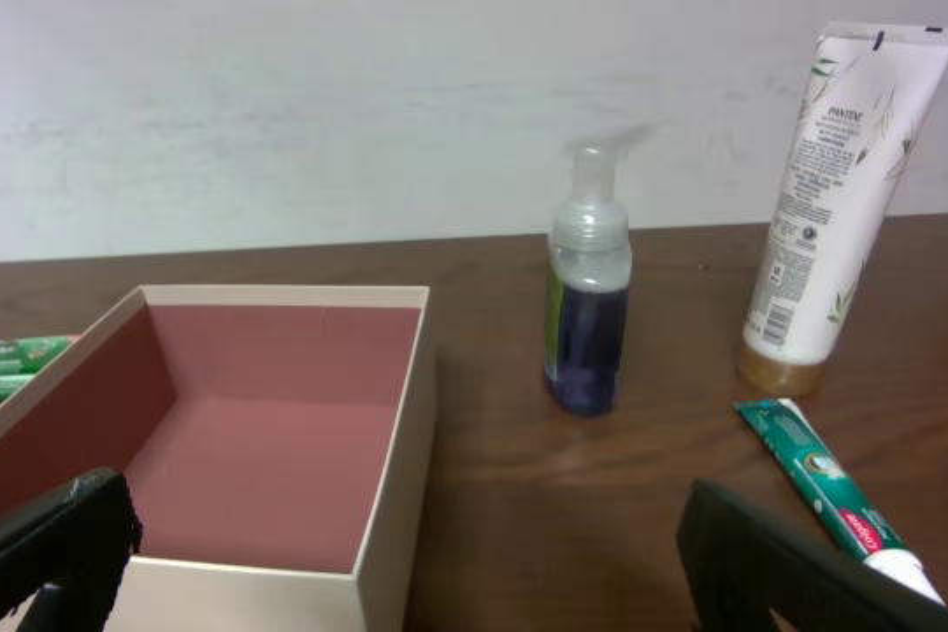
sideways and vertical correction to aim the gripper at the teal toothpaste tube seen at (854, 524)? In cm, please. No need to be exact. Answer: 21 cm right and 12 cm down should do it.
How far from the tips of my gripper is the green-and-white Dettol soap packet? In cm, please. No need to be exact. Answer: The gap is 43 cm.
How far forward of the tool tip is the teal toothpaste tube seen at (854, 524), along the tool axis? In cm, please. No need to be exact. Answer: Looks like 12 cm.
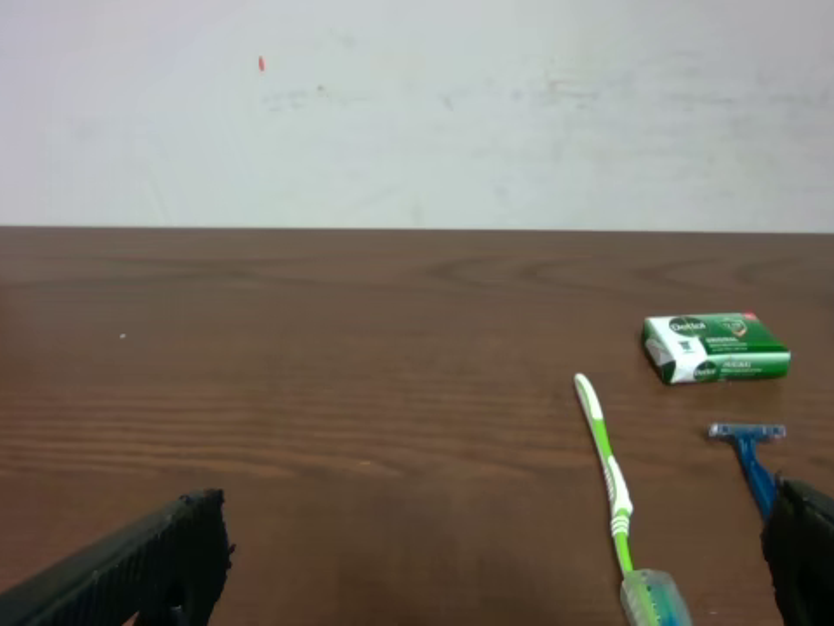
How far from the tips of my gripper is the blue razor? In cm, please. No need to be exact. Answer: The gap is 29 cm.
How far forward of the tool tip is the green-and-white Dettol soap packet, along the tool axis? In cm, please. No need to be exact. Answer: Looks like 27 cm.
